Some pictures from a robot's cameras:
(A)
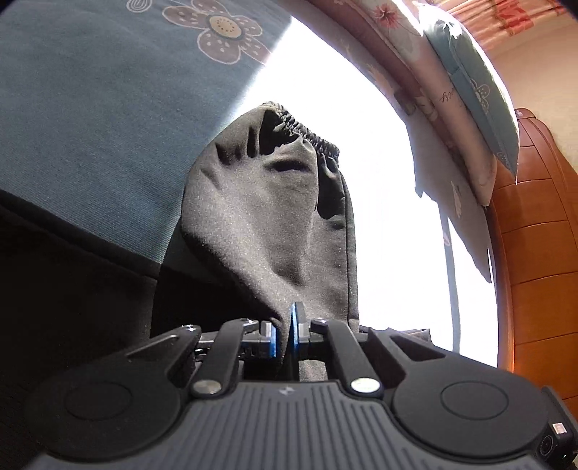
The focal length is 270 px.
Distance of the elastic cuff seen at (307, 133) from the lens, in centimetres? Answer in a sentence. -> The image puts the elastic cuff seen at (307, 133) at a depth of 25.0 centimeters.
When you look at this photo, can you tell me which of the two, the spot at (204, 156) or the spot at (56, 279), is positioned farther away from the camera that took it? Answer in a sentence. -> Between the spot at (204, 156) and the spot at (56, 279), the greater distance from the camera belongs to the spot at (204, 156).
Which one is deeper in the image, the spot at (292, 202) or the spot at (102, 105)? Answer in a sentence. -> Of the two, the spot at (102, 105) and the spot at (292, 202), the farther is the spot at (292, 202).
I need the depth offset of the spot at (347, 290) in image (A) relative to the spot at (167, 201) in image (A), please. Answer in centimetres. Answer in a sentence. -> The extra depth of the spot at (347, 290) in image (A) over the spot at (167, 201) in image (A) is 6.8 centimeters.
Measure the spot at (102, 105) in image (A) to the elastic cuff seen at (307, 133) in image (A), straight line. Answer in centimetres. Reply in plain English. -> Straight-line distance, the spot at (102, 105) in image (A) to the elastic cuff seen at (307, 133) in image (A): 19.0 centimeters.
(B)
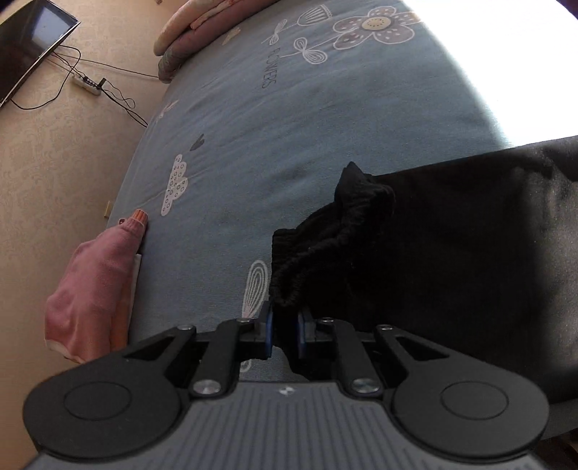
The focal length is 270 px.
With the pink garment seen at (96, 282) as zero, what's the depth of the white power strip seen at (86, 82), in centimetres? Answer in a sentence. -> The offset in depth of the white power strip seen at (86, 82) relative to the pink garment seen at (96, 282) is 58.1 centimeters.
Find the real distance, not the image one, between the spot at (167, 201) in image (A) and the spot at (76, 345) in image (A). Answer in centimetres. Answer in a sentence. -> The distance separating the spot at (167, 201) in image (A) and the spot at (76, 345) in image (A) is roughly 11.6 centimeters.
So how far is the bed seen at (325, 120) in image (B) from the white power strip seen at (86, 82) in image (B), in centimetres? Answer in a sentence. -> The Euclidean distance from the bed seen at (325, 120) in image (B) to the white power strip seen at (86, 82) in image (B) measures 143.1 centimeters.
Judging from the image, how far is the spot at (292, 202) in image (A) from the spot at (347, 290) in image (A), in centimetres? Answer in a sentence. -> The segment joining the spot at (292, 202) in image (A) and the spot at (347, 290) in image (A) has a length of 9.6 centimeters.
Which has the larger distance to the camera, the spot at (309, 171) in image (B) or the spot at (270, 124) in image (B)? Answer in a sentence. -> Depth comparison of the spot at (309, 171) in image (B) and the spot at (270, 124) in image (B): the farther is the spot at (270, 124) in image (B).
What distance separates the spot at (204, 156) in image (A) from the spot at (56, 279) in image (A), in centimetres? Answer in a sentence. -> The straight-line distance between the spot at (204, 156) in image (A) and the spot at (56, 279) in image (A) is 13.8 centimeters.
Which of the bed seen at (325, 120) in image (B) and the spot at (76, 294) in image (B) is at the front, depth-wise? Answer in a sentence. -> Weighing the bed seen at (325, 120) in image (B) against the spot at (76, 294) in image (B) for camera distance, the nearer is the bed seen at (325, 120) in image (B).
